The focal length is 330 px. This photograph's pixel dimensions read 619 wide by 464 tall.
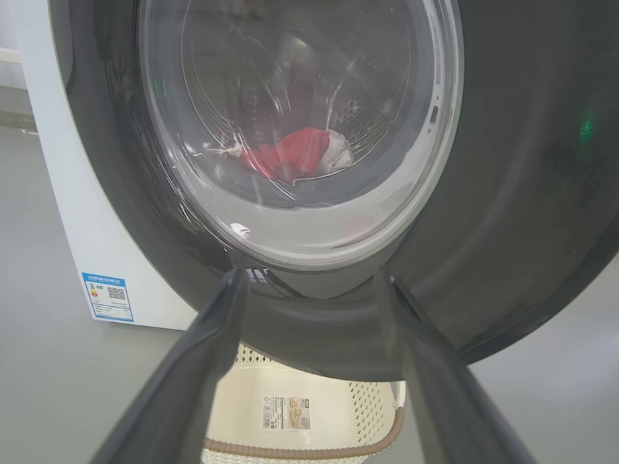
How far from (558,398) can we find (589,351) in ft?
0.705

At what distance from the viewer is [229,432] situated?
45.9 centimetres

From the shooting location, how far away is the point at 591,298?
0.902m

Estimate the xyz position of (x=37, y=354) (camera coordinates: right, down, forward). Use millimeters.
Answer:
(-436, 197, 504)

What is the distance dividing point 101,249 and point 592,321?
3.688 ft

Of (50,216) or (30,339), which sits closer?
(30,339)

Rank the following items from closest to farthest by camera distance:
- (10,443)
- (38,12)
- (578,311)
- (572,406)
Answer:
(38,12), (10,443), (572,406), (578,311)

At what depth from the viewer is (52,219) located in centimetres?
75.5

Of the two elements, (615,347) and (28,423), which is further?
(615,347)

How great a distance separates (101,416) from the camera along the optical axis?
1.482 ft

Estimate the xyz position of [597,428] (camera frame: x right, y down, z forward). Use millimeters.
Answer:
(534, 366, 574)

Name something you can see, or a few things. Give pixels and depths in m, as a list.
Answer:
- blue energy sticker [108,295]: 0.509 m

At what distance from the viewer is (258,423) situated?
1.559 feet

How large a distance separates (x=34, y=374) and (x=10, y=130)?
893mm

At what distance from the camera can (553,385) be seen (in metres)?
0.638

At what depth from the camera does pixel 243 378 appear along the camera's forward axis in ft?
1.728

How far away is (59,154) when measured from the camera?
370mm

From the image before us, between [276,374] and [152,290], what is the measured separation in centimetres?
24.3
